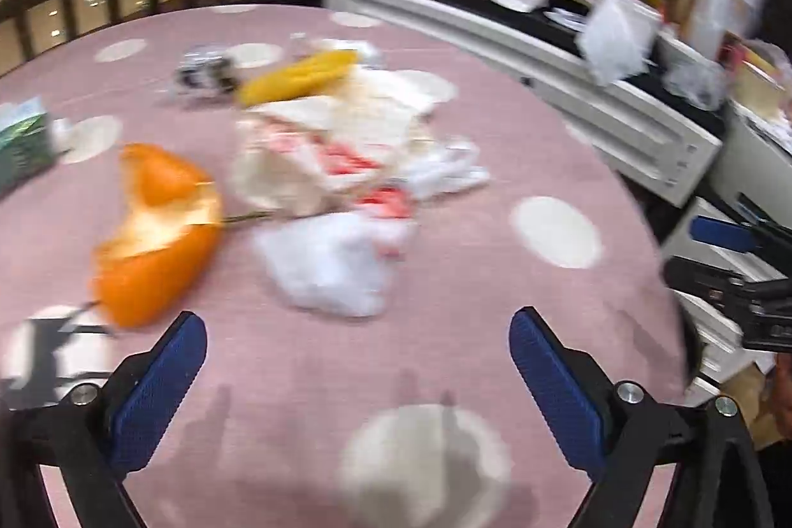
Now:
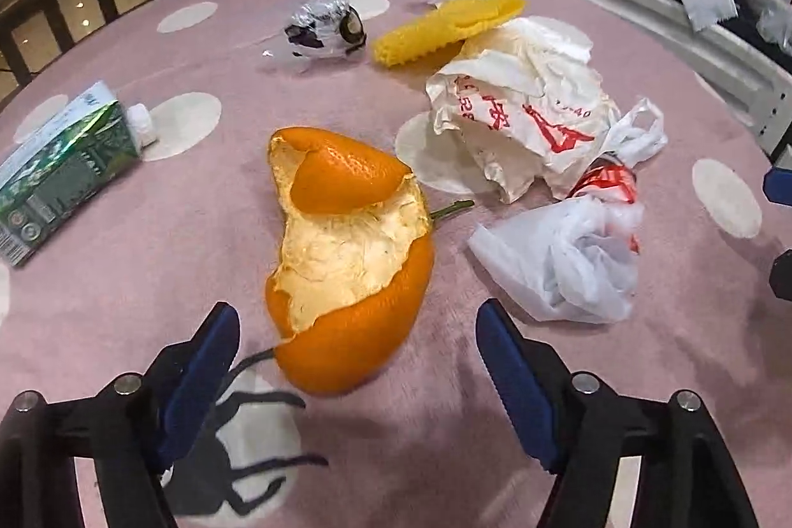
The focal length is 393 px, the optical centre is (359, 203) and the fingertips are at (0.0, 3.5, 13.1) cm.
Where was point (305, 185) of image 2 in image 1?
[138, 183]
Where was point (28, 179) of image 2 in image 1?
out of view
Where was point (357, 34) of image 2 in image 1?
[229, 79]
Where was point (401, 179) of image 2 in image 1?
[196, 184]
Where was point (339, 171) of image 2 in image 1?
[156, 175]
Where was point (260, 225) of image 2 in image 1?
[120, 216]
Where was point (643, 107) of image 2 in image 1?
[463, 145]
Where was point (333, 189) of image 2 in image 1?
[152, 188]
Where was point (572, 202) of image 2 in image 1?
[340, 215]
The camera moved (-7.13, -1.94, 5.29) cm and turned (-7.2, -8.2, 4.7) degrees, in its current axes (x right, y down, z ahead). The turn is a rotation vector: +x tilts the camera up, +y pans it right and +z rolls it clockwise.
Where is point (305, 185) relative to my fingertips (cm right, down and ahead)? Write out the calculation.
Match in image 1: (138, 183)
Lens distortion: too large to triangulate
Estimated depth: about 14.7 cm
Right of the camera = (x - centre x) * depth / focal length = (305 - 359) * 14.7 / 393 = -2.0 cm
Down from the camera = (y - centre y) * depth / focal length = (185 - 203) * 14.7 / 393 = -0.7 cm
From the fingertips = (right, down, depth) - fingertips = (-2.0, -0.7, 14.7) - (0.0, 3.5, 13.1) = (-2.0, -4.2, 1.6) cm
Is that point where the fingertips would close? no
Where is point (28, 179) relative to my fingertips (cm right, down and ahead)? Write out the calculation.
Match in image 1: out of view, so can't triangulate
Estimated depth: about 15.7 cm
Right of the camera: about -18.1 cm
Down from the camera: about -1.3 cm
From the fingertips = (right, down, depth) - fingertips = (-18.1, -1.3, 15.7) - (0.0, 3.5, 13.1) = (-18.1, -4.8, 2.6) cm
Is that point where the fingertips would close? no
